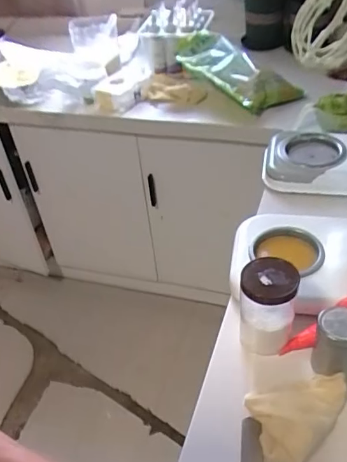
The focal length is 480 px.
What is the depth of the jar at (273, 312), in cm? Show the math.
Edges: (270, 257), (270, 355)
Physical size: about 15.2 cm
Size in the image = 355 - 257 = 98 px
Distance = focal length * physical size / size in the image = 480 * 15.2 / 98 = 74.4 cm
